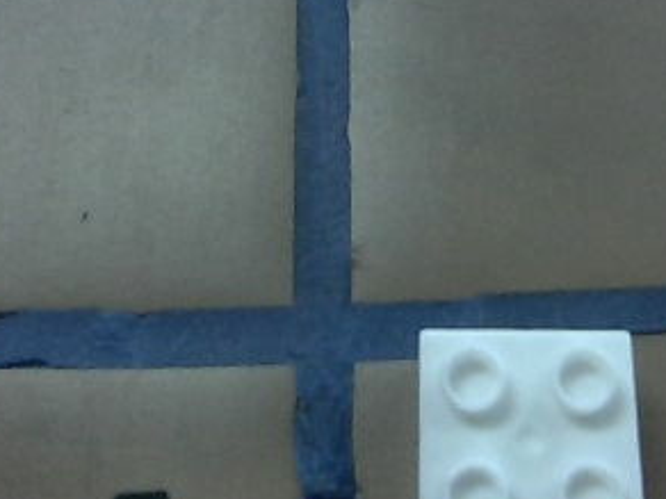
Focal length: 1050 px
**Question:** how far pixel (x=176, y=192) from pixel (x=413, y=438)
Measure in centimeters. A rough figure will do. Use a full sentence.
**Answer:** The straight-line distance between pixel (x=176, y=192) and pixel (x=413, y=438) is 6 cm.

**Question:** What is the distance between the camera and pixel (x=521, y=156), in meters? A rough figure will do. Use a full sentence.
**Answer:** Seen from the camera, pixel (x=521, y=156) lies at a depth of 0.19 m.

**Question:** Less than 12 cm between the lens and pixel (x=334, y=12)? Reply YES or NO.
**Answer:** NO

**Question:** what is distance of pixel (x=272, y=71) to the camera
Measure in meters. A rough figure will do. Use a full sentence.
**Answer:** The z-distance from the camera to pixel (x=272, y=71) is 0.20 m.

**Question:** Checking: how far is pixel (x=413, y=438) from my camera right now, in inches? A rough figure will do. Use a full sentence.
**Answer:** The camera is separated from pixel (x=413, y=438) by 7 in.

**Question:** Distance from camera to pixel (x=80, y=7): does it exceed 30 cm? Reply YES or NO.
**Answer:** NO

